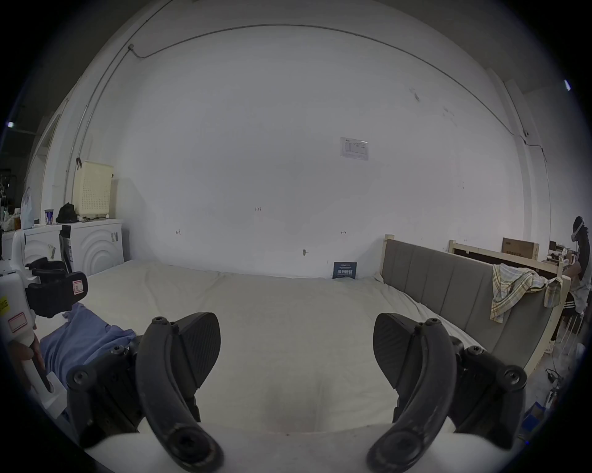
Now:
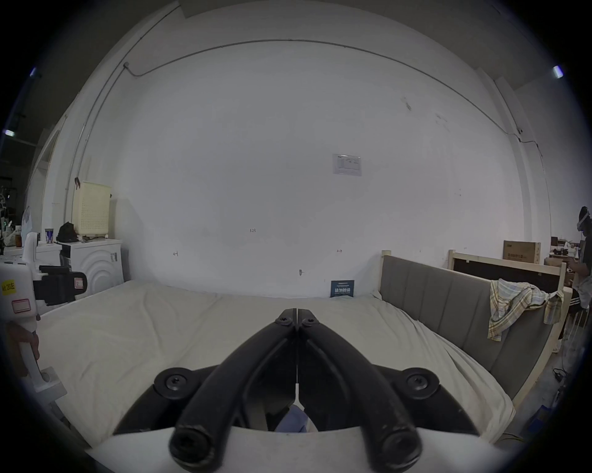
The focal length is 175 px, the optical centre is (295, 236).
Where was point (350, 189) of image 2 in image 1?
[356, 173]
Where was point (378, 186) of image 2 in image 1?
[384, 172]
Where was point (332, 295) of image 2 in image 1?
[334, 276]
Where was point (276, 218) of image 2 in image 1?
[282, 197]
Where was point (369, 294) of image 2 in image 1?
[371, 276]
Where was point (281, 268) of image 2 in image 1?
[286, 248]
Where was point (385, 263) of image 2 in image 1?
[388, 246]
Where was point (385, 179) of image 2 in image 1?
[390, 165]
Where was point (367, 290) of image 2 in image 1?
[369, 273]
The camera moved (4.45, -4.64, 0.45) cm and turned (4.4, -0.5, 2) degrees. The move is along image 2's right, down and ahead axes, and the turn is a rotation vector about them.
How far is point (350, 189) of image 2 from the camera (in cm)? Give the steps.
Same point in image 1: (356, 173)
Lens distortion: small
Without the rotation = (356, 173) rotated by (-4.4, 0.5, -2) degrees = (354, 186)
Parallax in x = 354 - 350 = 4 px, too small to triangulate
Depth ~ 121.2 cm
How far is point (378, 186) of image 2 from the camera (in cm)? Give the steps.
Same point in image 1: (384, 172)
Lens distortion: too large to triangulate
Depth ~ 122.0 cm
